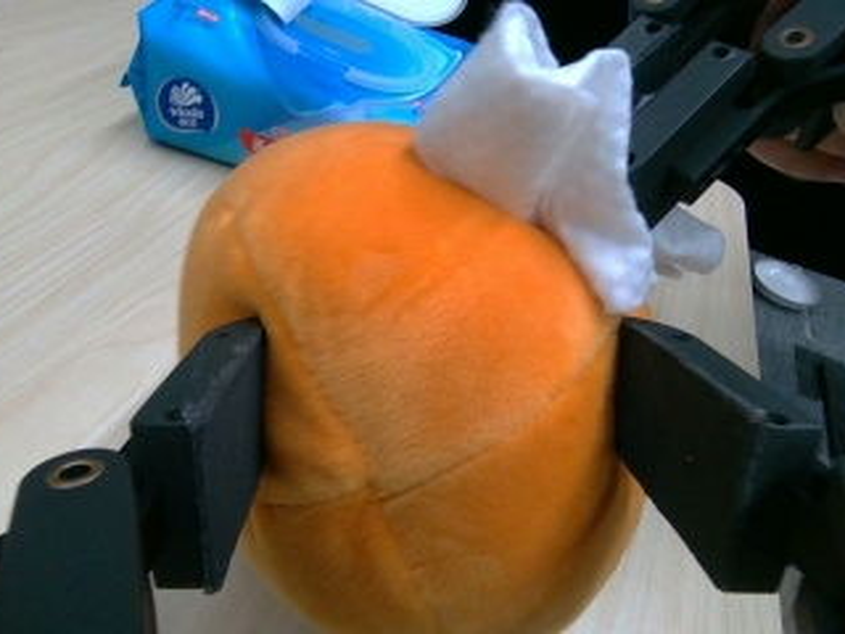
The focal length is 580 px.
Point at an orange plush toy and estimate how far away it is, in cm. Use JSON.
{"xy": [444, 511], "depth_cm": 7.9}
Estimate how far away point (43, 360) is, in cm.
20.8
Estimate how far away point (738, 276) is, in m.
0.32
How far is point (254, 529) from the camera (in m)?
0.09
